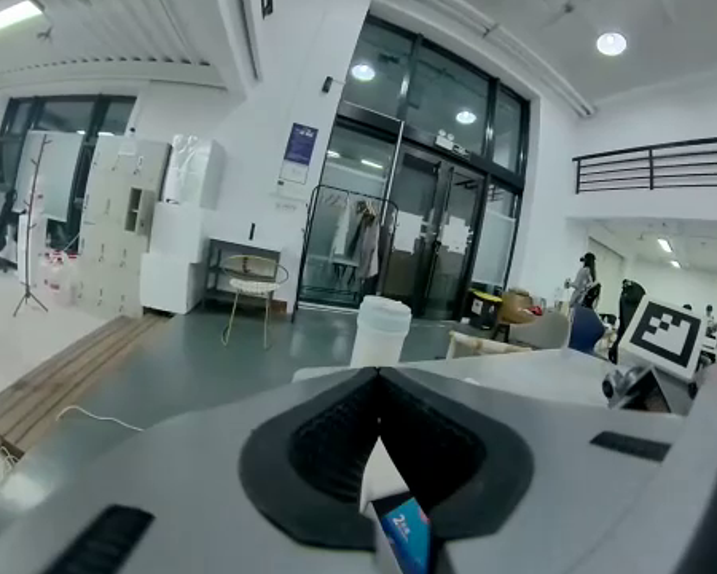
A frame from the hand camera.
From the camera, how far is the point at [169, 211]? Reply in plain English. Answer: The distance between the lens and the point at [169, 211] is 1.793 m.
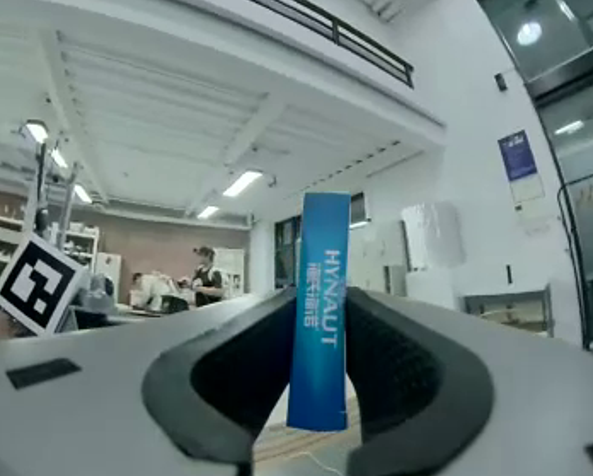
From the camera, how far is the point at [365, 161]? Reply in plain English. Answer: The distance between the lens and the point at [365, 161] is 3.472 m.
